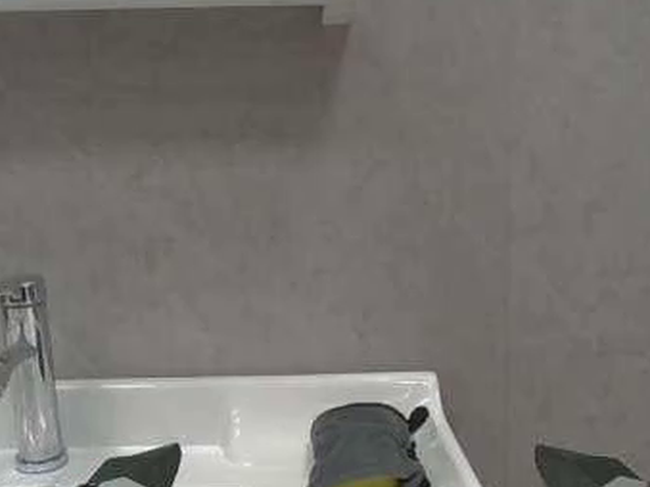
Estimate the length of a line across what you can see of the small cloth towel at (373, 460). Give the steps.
Physical size ≈ 8.9 cm
Endpoints: (313, 460), (417, 460)
Size in the image = 417 - 313 = 104 px
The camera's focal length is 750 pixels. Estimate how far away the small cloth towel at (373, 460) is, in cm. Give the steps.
Distance = focal length * physical size / size in the image = 750 * 8.9 / 104 = 64.2 cm
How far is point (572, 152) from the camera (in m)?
0.788
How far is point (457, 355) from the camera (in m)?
0.817
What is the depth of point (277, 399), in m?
0.779
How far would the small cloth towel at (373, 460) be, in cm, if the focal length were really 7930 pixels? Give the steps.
Distance = focal length * physical size / size in the image = 7930 * 8.9 / 104 = 678.6 cm
